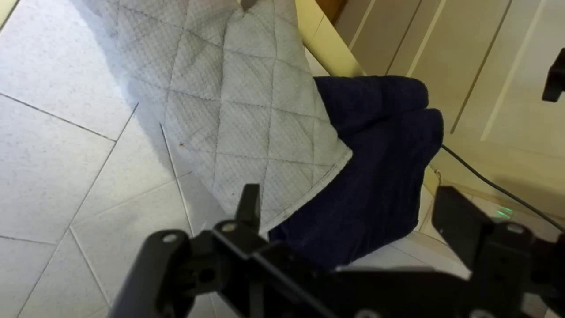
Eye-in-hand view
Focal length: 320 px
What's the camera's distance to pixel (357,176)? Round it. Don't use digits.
forty centimetres

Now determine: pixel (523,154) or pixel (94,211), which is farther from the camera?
pixel (523,154)

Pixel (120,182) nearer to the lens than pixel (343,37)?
yes

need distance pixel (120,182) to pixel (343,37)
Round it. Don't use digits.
one hundred sixty centimetres

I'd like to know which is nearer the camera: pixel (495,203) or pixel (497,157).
pixel (495,203)

